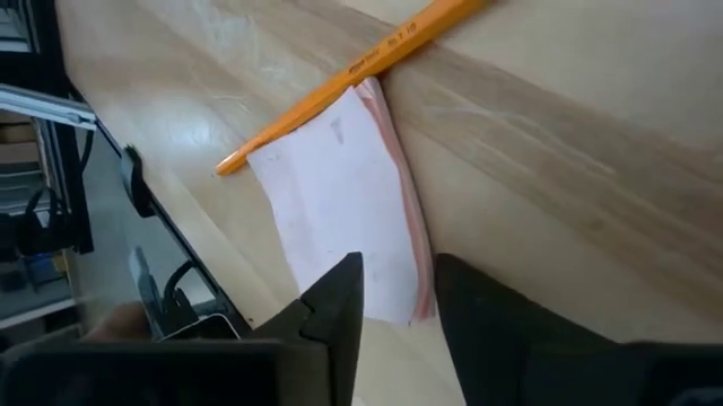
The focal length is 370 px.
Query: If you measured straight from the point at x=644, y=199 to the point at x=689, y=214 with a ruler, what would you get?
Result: approximately 0.7 centimeters
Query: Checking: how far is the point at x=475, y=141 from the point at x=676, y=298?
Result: approximately 5.3 centimeters
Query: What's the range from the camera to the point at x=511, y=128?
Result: approximately 8.7 centimeters
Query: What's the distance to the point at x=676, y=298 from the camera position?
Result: approximately 7.2 centimeters
